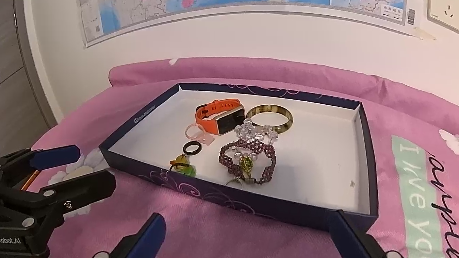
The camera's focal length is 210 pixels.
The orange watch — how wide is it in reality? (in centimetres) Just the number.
6.3

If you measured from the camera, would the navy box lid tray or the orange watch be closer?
navy box lid tray

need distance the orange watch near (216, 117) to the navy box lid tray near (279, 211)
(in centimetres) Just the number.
13.8

